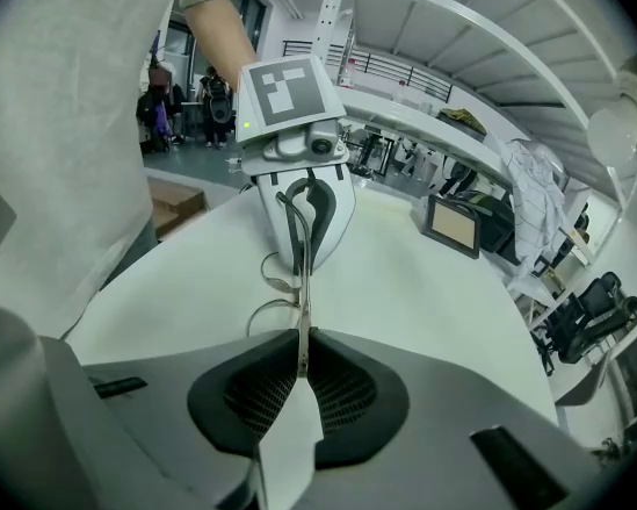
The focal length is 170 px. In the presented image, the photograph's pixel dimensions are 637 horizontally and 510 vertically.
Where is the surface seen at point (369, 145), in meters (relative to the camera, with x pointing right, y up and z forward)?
(1.177, 2.414, 3.426)

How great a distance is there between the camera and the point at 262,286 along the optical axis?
0.175 meters

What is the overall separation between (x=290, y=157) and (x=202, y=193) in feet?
5.657

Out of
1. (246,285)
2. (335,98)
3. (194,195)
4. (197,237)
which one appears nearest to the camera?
(335,98)

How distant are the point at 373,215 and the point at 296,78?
1.018 feet

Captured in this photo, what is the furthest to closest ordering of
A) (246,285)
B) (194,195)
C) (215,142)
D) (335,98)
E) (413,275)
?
(215,142) → (194,195) → (413,275) → (246,285) → (335,98)

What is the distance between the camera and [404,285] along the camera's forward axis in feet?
0.749

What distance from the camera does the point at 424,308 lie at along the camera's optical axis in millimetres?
203

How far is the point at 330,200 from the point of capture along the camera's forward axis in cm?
16.4

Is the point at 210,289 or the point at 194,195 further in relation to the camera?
the point at 194,195

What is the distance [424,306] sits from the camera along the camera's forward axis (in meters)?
0.206

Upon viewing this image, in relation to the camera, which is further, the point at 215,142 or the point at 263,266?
the point at 215,142

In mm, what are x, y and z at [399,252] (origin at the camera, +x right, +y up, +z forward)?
(139, 3, 286)

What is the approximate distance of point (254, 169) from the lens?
0.466 ft

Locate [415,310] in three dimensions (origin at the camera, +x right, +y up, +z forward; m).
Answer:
(0.119, -0.069, 0.197)

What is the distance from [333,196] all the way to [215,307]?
0.152 meters

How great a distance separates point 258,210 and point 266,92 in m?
0.199

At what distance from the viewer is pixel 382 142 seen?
3.421 metres

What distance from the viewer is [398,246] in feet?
0.985

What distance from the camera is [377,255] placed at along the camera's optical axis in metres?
0.266

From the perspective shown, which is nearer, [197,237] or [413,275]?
[197,237]

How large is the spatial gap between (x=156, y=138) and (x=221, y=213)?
147.91 inches

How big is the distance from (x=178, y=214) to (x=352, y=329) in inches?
64.07
